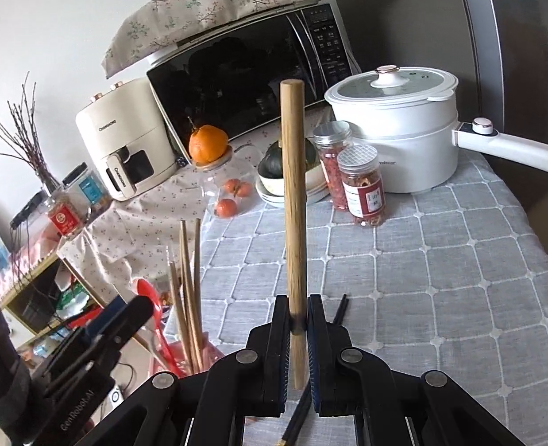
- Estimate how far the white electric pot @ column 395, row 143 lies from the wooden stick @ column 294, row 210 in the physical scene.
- 333mm
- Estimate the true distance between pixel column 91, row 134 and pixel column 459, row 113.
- 900mm
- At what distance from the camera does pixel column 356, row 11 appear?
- 628mm
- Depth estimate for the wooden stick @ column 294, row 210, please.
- 95mm
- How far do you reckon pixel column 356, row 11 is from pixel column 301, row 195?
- 869mm
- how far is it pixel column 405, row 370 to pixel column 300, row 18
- 663mm
